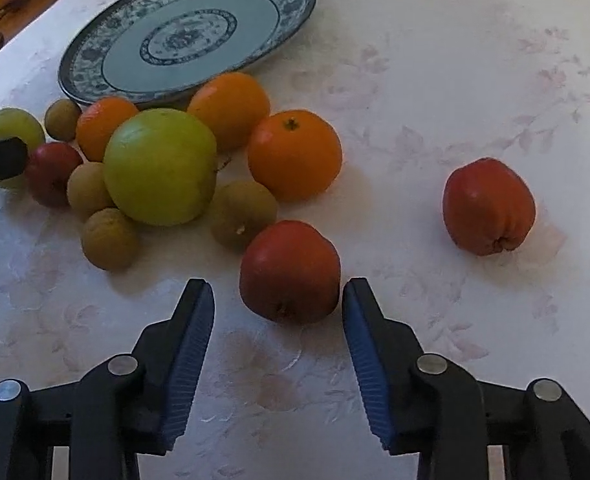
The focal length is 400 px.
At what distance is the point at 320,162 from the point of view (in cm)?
14.2

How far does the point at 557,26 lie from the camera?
0.629 feet

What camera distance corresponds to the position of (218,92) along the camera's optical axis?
0.159 metres

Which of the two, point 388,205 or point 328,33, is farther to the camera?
point 328,33

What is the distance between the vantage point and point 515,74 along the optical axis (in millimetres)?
176

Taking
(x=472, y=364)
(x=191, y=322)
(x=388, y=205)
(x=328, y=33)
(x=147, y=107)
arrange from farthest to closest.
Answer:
(x=328, y=33)
(x=147, y=107)
(x=388, y=205)
(x=472, y=364)
(x=191, y=322)

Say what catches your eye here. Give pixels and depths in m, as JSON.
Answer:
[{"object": "white cloth", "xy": [473, 63], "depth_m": 0.185}, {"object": "red apple", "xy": [289, 271], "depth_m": 0.114}, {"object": "patterned plate", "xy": [124, 60], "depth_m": 0.226}]

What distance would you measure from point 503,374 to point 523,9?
23.5 cm

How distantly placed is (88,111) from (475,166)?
6.56 inches

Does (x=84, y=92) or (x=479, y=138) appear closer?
(x=479, y=138)

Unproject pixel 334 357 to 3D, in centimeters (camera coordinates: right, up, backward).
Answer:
(1.3, -3.9, -12.6)

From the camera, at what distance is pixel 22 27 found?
346 mm

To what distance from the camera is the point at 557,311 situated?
0.119 meters

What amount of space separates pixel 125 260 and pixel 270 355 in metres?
0.066

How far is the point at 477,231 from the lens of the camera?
122mm

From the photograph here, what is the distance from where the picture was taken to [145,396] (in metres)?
0.073

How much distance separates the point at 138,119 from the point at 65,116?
0.273 ft

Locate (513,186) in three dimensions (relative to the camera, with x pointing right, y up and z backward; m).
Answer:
(0.073, 0.016, -0.118)
